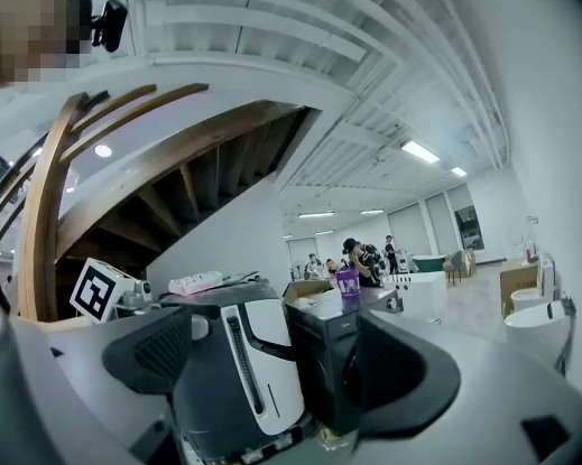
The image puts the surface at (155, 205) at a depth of 0.92 metres.
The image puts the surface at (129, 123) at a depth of 0.68 metres.
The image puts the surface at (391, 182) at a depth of 3.86 metres.
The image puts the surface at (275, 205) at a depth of 2.33 metres.
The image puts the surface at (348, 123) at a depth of 1.78 metres.
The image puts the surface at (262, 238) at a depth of 2.14 metres.
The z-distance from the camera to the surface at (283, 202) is 3.87 metres.
